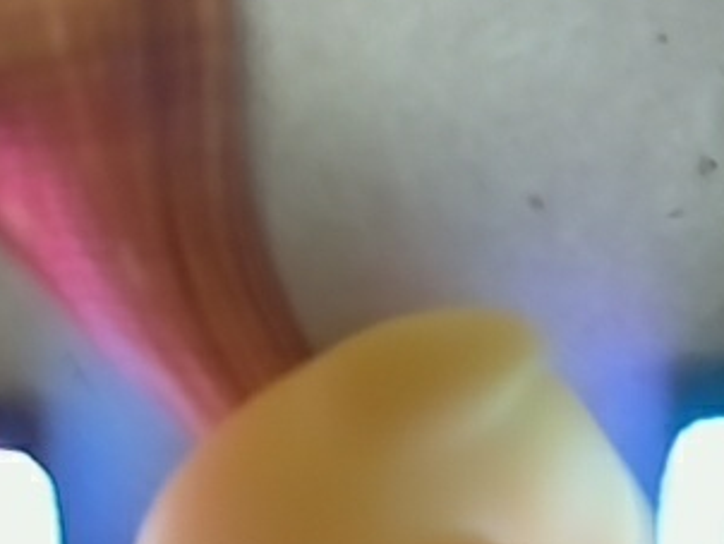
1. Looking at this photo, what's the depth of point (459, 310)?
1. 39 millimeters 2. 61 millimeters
2.
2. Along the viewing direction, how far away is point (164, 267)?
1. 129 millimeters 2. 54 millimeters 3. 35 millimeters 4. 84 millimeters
2.
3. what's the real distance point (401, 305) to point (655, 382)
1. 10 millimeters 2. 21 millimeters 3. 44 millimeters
2.
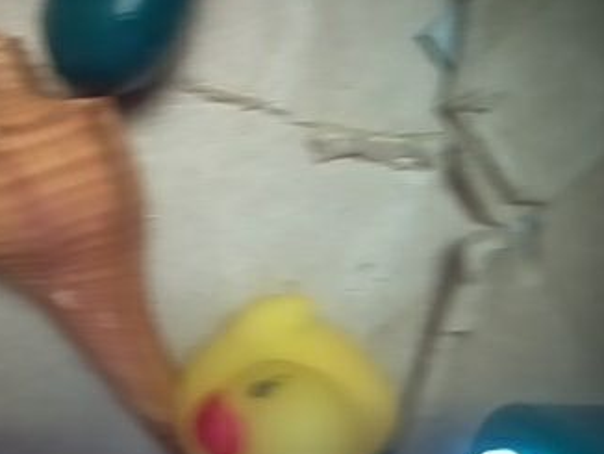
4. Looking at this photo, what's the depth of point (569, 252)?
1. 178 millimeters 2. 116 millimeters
2.
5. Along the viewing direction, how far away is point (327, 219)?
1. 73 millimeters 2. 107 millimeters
2.
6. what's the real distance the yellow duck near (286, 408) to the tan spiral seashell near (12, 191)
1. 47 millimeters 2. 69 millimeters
1.
